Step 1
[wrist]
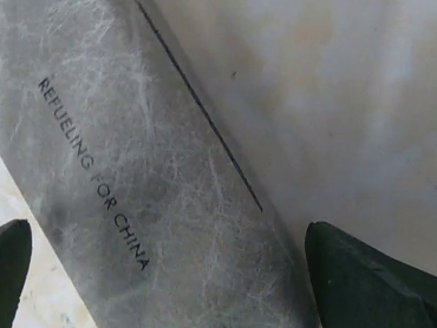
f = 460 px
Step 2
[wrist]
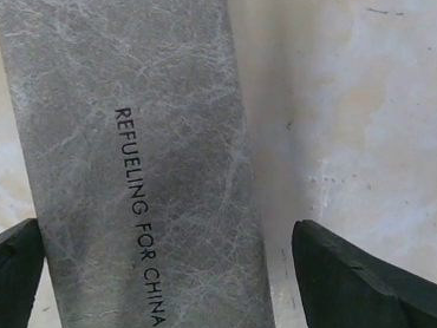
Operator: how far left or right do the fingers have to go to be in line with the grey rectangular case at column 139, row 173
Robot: 8 mm to the left
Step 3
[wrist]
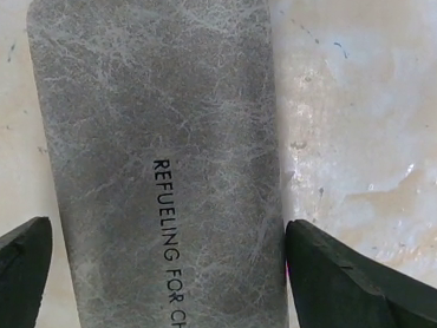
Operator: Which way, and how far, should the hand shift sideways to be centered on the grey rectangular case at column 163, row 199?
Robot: 1 mm to the left
